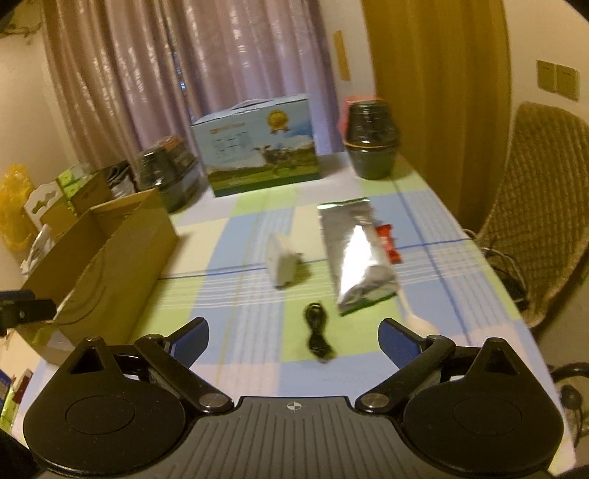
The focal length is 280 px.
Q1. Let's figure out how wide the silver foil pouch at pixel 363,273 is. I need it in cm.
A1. 7.8cm

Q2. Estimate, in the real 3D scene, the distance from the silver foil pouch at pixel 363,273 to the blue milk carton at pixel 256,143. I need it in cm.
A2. 40.9cm

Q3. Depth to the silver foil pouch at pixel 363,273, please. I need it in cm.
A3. 33.9cm

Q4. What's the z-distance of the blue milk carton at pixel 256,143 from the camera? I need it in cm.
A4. 58.8cm

